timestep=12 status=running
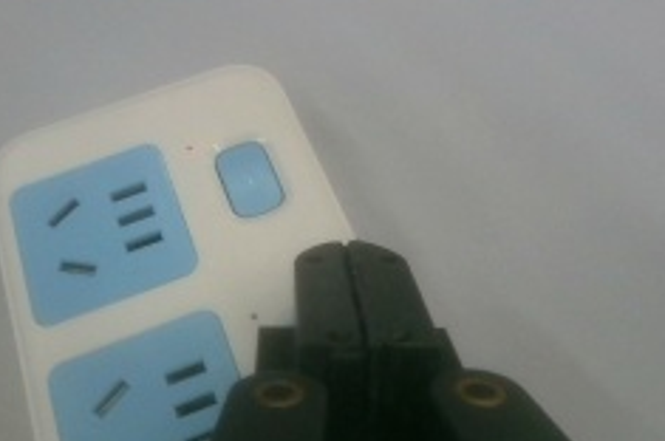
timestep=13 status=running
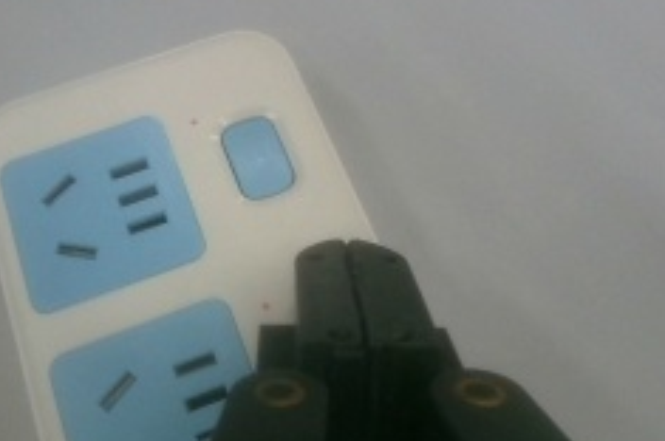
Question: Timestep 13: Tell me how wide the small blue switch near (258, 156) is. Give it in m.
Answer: approx. 0.011 m

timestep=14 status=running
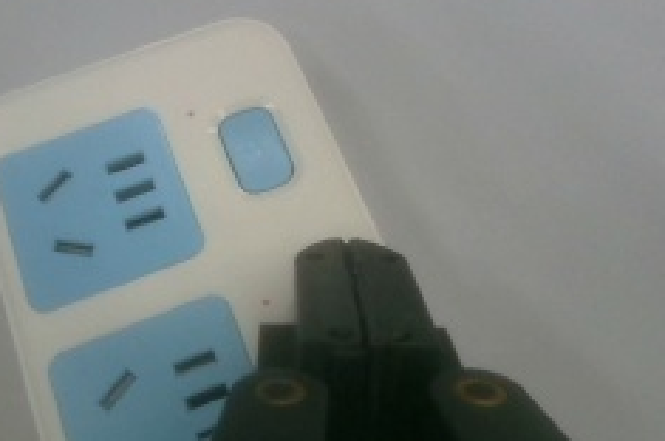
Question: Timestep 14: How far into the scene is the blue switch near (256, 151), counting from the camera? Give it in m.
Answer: approx. 0.123 m

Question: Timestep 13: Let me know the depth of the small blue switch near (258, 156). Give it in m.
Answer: approx. 0.126 m

